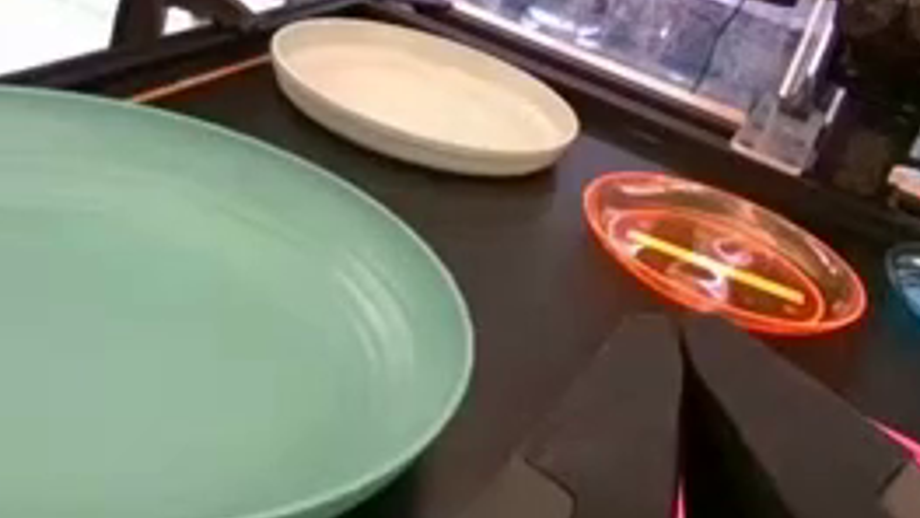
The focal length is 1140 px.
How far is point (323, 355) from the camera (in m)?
0.41
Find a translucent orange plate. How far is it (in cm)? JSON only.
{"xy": [711, 250], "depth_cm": 60.2}
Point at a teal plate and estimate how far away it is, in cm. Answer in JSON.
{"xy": [12, 327], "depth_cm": 36.7}
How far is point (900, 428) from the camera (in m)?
0.50
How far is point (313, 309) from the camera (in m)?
0.43
